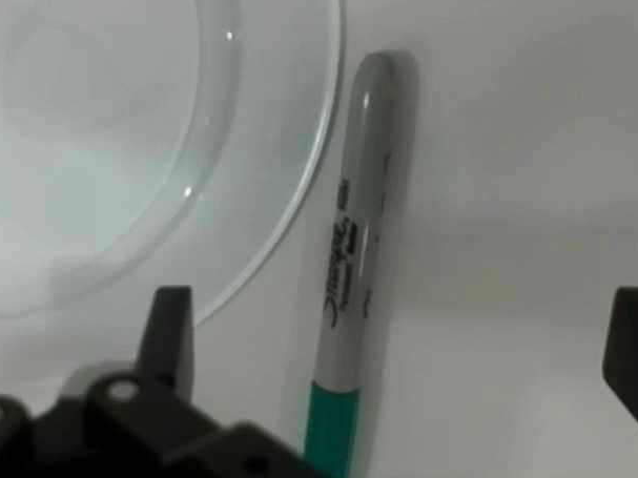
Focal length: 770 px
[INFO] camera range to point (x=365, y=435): 225 mm
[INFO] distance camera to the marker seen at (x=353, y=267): 199 mm
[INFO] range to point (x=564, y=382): 223 mm
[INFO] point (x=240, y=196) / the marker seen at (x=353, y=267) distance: 34 mm
